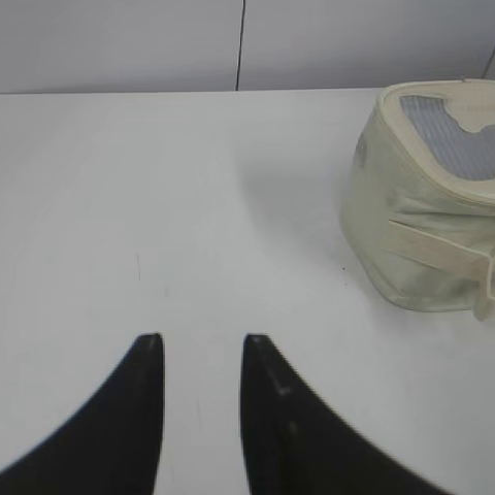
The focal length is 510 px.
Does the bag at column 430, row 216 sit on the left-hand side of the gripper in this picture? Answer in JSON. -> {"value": false}
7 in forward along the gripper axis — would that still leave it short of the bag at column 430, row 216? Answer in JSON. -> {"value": true}
